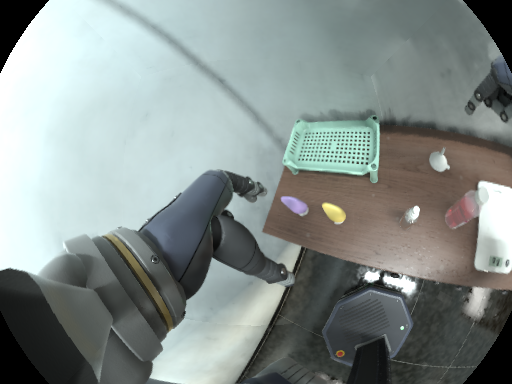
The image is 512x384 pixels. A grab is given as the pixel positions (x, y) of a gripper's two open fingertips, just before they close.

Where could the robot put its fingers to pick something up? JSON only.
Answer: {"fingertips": [[405, 207], [418, 222]]}

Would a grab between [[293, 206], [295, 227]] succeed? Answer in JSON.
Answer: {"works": false, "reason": "finger_hits_object"}

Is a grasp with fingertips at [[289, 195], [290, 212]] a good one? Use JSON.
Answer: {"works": true}

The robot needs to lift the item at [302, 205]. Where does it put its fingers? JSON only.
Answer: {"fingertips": [[291, 212], [294, 194]]}

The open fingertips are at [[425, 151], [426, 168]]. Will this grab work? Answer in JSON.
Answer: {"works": false, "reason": "misses"}

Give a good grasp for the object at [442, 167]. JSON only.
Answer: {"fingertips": [[434, 149], [448, 160]]}

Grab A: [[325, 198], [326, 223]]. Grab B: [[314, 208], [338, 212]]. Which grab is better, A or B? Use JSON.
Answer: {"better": "A", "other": "finger_hits_object"}

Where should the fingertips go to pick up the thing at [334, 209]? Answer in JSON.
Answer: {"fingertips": [[329, 219], [336, 203]]}

